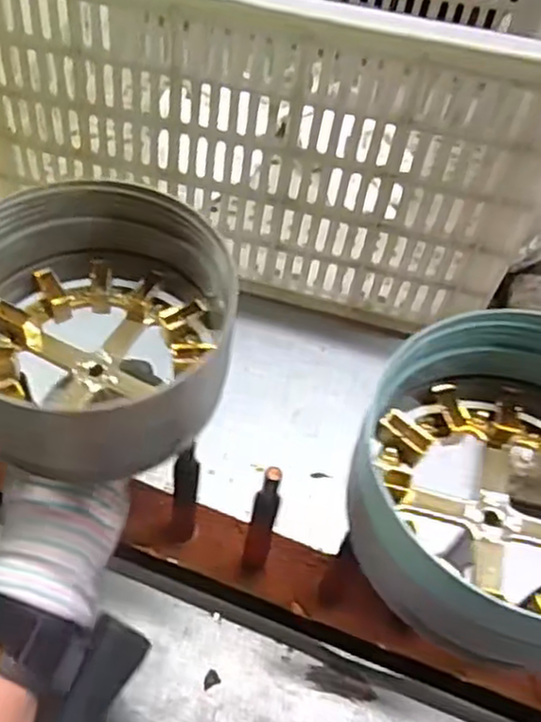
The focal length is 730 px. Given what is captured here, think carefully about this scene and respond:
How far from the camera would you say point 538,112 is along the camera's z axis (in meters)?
0.48

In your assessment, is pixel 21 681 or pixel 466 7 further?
pixel 466 7

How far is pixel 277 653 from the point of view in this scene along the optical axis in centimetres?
48.2

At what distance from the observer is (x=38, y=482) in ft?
1.16

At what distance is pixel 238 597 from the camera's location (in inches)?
19.11

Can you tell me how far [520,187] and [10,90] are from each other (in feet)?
1.27

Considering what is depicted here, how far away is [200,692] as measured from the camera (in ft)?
1.50

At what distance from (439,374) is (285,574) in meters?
0.20

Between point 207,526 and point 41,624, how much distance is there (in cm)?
17.6

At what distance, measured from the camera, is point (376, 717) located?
0.47 meters

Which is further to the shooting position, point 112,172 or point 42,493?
point 112,172

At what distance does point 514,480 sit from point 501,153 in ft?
0.71

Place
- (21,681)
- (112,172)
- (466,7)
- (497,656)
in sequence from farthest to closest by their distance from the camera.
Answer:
(466,7)
(112,172)
(21,681)
(497,656)

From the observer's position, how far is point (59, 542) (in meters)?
0.35

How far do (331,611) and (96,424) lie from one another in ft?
0.78

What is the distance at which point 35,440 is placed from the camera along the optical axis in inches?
12.92

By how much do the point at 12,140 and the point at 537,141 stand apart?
0.40m

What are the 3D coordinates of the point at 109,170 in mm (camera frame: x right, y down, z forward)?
(-135, -158, 598)

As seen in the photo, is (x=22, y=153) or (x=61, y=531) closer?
(x=61, y=531)

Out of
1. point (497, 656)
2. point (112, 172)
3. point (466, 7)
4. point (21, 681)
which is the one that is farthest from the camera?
point (466, 7)

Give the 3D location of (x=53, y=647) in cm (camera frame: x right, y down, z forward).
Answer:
(-10.5, 13.8, 34.2)

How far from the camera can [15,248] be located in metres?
0.36

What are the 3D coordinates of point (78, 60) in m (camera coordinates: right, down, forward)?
(-0.141, -0.219, 0.520)
